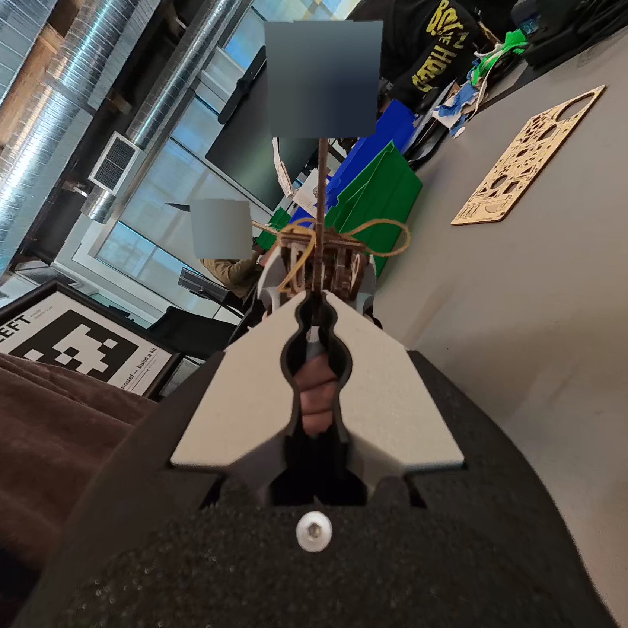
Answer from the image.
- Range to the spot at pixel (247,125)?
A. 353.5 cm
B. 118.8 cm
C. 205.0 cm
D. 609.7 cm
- A.
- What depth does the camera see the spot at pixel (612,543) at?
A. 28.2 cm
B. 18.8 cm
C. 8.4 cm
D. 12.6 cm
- D.
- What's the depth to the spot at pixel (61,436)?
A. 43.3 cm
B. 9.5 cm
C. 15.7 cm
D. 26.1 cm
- D.
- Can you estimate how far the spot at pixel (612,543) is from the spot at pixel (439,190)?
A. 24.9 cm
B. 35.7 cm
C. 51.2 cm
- C.
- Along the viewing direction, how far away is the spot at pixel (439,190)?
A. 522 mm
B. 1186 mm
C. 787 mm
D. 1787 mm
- A.
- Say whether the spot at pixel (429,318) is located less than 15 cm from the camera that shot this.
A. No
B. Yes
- A.
